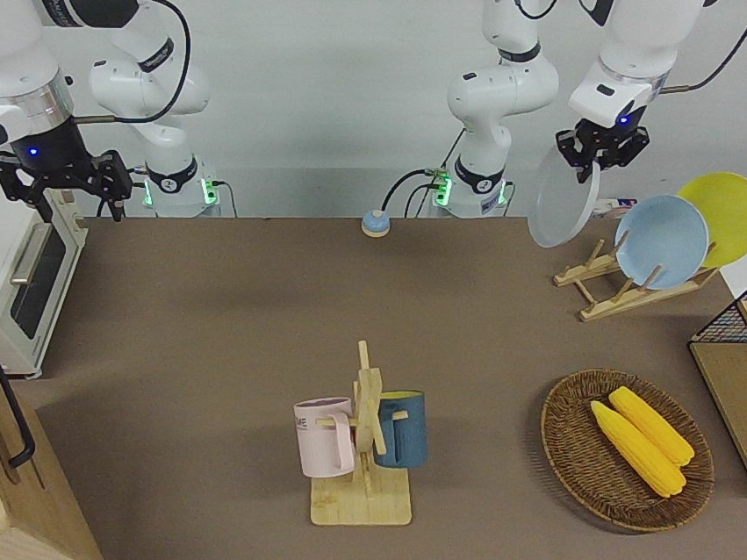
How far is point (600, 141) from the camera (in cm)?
78.2
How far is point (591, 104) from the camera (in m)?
0.68
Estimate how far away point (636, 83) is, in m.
0.67
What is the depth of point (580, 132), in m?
0.79
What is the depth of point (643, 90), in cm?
66.9
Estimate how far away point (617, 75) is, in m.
0.67
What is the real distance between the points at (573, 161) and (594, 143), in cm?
4.5
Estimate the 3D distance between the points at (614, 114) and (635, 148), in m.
0.17
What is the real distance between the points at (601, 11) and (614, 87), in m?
0.09
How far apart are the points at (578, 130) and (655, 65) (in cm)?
15.3
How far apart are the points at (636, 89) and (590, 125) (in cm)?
9.3
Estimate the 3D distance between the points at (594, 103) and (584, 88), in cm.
2.7
